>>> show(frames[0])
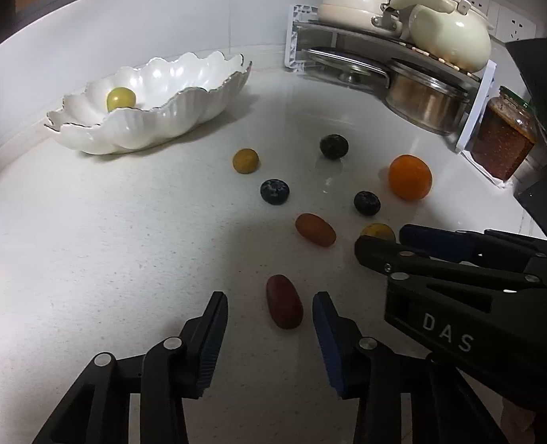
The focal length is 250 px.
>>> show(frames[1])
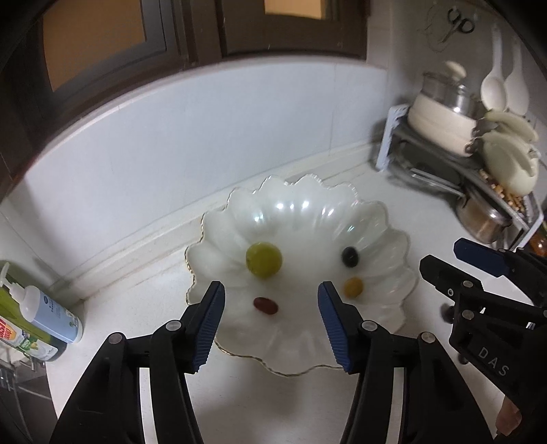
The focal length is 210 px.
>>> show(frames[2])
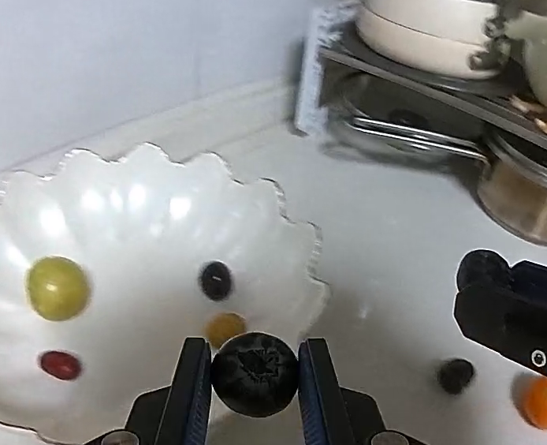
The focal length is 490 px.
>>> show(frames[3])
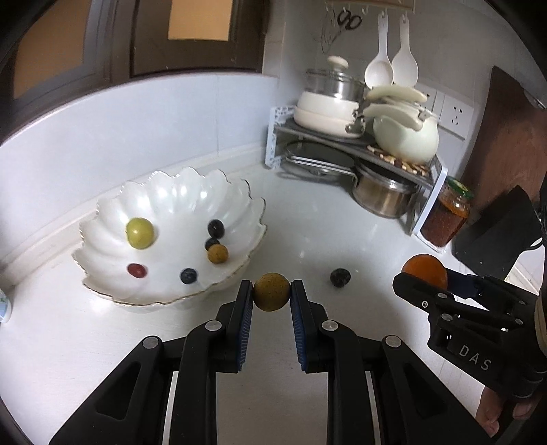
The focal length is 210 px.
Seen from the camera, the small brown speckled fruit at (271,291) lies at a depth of 0.111 metres.
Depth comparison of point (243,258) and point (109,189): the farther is point (109,189).
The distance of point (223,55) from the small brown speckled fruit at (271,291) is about 0.542 metres.
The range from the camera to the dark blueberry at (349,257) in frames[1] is 0.276 metres.
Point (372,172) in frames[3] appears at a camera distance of 0.382 metres.
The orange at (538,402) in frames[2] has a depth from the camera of 0.302 metres.
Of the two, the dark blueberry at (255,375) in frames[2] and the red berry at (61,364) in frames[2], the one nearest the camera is the dark blueberry.
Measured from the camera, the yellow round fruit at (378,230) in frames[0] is 0.153 metres away.
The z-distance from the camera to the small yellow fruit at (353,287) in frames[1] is 0.247 metres.
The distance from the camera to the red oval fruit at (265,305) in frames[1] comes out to 0.246 metres.
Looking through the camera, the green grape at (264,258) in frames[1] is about 0.260 metres away.
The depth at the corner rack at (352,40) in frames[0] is 0.494 metres.
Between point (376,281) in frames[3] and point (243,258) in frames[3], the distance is 0.206 metres.
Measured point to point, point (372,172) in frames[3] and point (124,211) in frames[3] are 0.478 metres apart.
